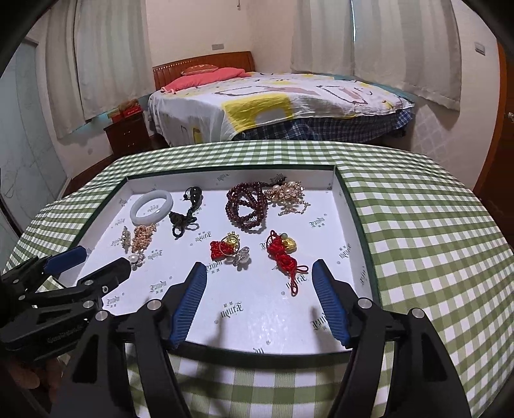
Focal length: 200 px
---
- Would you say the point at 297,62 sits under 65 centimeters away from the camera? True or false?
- False
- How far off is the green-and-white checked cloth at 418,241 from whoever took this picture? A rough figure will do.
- 17 centimeters
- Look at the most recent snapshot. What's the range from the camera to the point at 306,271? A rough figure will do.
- 17 centimeters
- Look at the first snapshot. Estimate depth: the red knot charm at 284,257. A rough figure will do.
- 17 centimeters
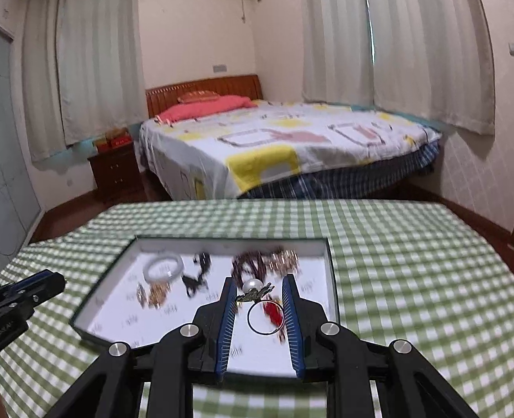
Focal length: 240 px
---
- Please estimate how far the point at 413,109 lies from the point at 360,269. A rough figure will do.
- 148 centimeters
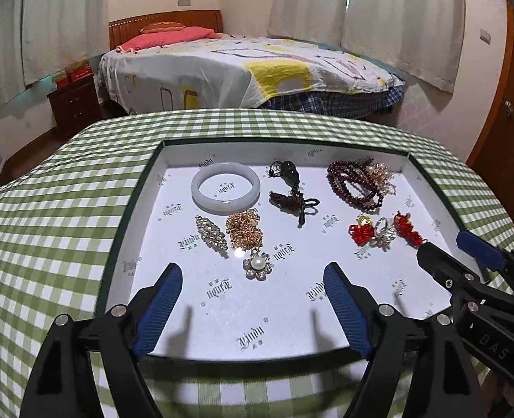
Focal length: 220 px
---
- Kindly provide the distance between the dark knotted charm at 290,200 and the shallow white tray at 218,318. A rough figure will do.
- 12 centimeters
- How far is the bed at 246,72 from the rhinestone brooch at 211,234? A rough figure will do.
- 38 centimeters
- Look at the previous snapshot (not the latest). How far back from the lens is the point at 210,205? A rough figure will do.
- 59 centimeters
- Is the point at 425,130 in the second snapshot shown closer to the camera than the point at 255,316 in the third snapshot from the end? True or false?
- False
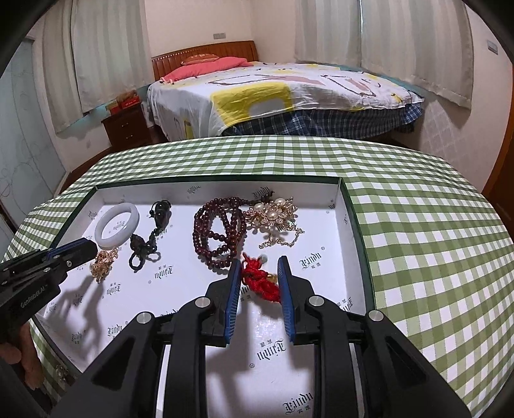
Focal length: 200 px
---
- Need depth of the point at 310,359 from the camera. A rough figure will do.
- 10 centimeters
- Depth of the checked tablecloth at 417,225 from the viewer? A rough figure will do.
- 16 centimeters
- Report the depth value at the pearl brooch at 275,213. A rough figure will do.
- 17 centimeters
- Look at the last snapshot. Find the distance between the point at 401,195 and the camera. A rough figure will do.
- 20 centimeters
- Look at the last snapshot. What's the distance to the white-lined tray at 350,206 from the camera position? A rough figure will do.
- 14 centimeters
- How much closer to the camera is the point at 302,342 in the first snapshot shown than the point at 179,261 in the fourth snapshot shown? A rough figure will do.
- 4 centimeters
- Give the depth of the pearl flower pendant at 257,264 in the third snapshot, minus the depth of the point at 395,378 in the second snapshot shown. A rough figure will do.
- 11 centimeters
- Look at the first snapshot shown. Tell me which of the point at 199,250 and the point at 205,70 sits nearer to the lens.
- The point at 199,250
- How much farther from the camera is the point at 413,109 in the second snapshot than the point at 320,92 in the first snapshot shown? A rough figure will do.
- 57 centimeters
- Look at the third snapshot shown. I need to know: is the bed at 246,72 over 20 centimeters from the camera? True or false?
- True
